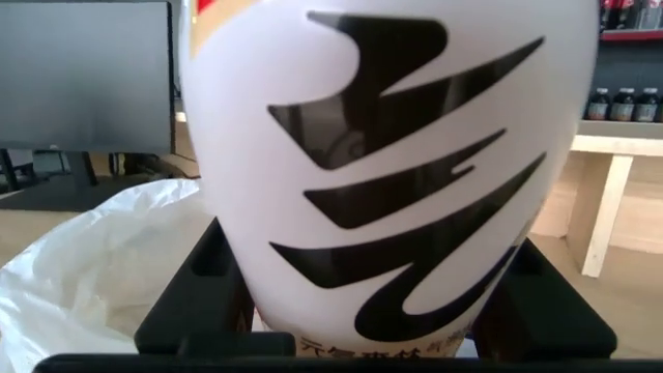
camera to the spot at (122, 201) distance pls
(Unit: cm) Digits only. 37.4
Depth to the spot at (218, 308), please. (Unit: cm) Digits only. 7.3
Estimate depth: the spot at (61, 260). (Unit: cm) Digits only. 32.6
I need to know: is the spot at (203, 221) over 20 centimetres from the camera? Yes
